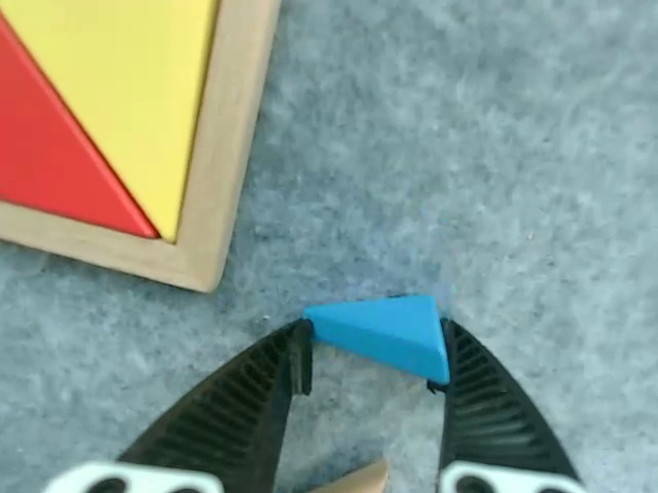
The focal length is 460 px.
what depth is the blue triangle at (382, 334) at
Give it in centimeters.

Approximately 10.4 cm.

distance camera the wooden tray at (231, 154)
Give it in centimeters.

Approximately 9.9 cm.

Which is at a greater distance from the camera, the point at (527, 218) or the point at (138, 451)?

The point at (527, 218).

